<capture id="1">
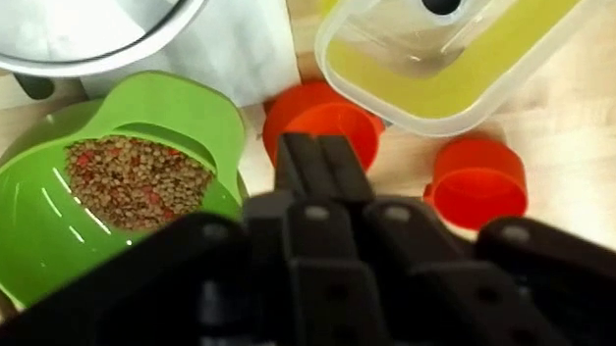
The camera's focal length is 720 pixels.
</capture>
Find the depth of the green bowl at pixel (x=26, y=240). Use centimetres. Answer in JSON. {"result_cm": 49.4}
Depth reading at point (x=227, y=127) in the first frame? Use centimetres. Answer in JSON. {"result_cm": 46.0}
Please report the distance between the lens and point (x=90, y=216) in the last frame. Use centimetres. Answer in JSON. {"result_cm": 54.2}
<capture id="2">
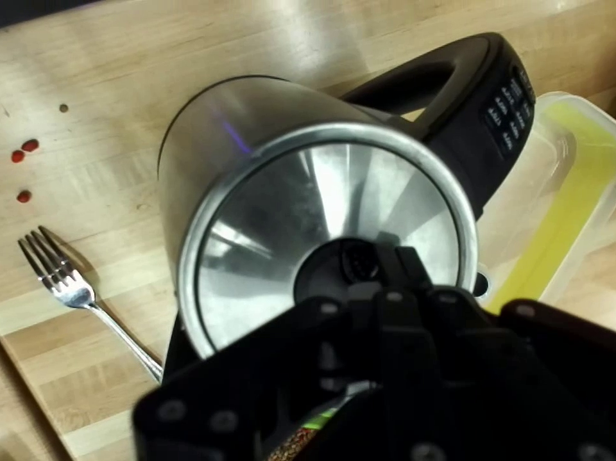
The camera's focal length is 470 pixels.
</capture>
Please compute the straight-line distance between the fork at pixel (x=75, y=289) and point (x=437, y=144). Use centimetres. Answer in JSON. {"result_cm": 30.3}
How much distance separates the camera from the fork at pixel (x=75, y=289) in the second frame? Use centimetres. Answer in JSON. {"result_cm": 36.1}
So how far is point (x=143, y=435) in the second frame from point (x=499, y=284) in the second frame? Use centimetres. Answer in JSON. {"result_cm": 43.8}
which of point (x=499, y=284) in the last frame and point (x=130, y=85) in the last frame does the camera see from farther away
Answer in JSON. {"result": "point (x=499, y=284) in the last frame"}
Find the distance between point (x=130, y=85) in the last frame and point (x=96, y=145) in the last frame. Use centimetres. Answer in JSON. {"result_cm": 5.0}
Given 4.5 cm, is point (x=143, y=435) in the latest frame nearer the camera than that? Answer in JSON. {"result": false}
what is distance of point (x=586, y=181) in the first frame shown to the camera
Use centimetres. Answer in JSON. {"result_cm": 57.7}
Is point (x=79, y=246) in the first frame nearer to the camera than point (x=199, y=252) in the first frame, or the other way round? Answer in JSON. {"result": "point (x=199, y=252) in the first frame"}
